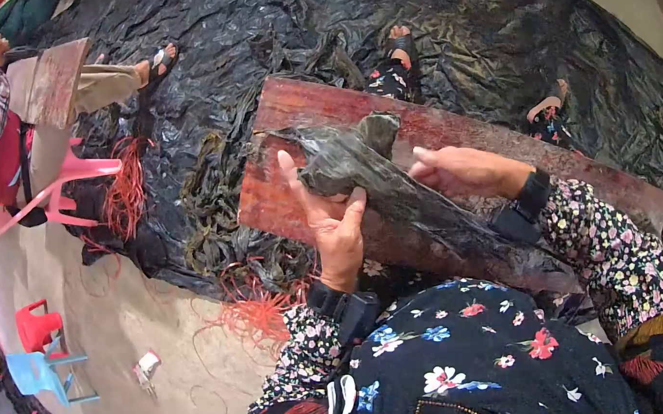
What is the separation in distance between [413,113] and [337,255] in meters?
0.239

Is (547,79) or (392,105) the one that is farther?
(547,79)

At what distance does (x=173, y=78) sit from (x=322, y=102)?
85.5 centimetres

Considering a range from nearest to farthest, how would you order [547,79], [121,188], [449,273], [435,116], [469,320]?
[469,320]
[435,116]
[449,273]
[547,79]
[121,188]

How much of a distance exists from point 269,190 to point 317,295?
19.8 cm

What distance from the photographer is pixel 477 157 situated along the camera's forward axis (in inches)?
12.83

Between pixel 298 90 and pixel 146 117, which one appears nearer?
pixel 298 90

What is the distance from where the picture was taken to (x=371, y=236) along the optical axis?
457 mm

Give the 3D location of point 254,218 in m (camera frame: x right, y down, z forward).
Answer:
(-0.128, 0.021, 0.481)

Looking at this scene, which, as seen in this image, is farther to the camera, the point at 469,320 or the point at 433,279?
the point at 433,279

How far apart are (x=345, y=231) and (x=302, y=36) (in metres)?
0.817

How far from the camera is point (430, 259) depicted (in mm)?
449

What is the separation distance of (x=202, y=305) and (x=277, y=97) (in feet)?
2.556

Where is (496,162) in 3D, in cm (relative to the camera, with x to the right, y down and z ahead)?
(19.8, -5.0, 31.6)

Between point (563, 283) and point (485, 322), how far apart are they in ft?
1.019

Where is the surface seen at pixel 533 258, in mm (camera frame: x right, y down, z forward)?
(316, 90, 388)

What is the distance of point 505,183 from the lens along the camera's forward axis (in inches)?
12.26

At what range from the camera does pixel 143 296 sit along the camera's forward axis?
960 mm

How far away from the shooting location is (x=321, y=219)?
0.336m

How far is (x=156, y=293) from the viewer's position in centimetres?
95.2

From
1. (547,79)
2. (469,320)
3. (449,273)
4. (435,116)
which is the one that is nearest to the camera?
(469,320)

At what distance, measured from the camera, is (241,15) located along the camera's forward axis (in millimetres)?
931

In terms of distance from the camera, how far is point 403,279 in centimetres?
48.6
